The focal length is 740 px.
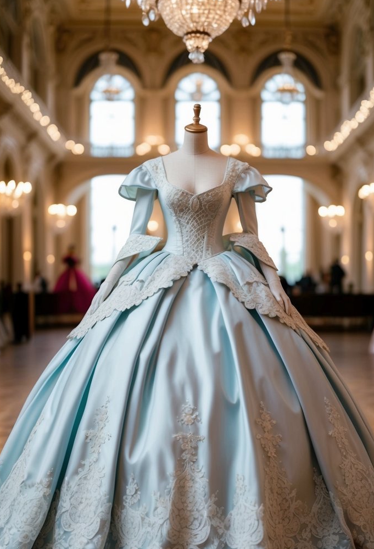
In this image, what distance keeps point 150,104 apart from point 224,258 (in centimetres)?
1941

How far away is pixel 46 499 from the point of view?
2.75m

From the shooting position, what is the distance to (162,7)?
303 inches

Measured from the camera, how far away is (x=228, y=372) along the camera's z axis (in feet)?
9.39

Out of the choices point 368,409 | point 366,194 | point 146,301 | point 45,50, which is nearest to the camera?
point 146,301

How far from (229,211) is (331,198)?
3.14m

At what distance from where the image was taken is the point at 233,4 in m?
7.72

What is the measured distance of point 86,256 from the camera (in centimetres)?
2457

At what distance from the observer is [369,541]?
279cm

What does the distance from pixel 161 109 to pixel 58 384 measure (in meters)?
19.7

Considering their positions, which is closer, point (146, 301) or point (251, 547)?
point (251, 547)

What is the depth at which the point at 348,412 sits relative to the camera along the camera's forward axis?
311cm

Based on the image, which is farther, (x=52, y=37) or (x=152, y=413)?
(x=52, y=37)

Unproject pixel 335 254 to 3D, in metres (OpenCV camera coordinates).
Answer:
(4.55, -0.62, 22.72)

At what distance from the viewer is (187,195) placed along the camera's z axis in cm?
336

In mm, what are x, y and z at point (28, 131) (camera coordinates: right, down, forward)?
(-3783, -3414, 17790)

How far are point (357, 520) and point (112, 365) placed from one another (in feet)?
3.64

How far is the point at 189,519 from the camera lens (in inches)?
103

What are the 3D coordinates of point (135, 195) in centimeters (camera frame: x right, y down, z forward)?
(-24, -38, 356)

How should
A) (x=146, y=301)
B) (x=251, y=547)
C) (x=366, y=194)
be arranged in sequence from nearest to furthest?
(x=251, y=547) → (x=146, y=301) → (x=366, y=194)

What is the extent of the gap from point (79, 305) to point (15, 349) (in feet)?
18.9

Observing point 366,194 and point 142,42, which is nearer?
point 366,194

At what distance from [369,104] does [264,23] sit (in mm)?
6242
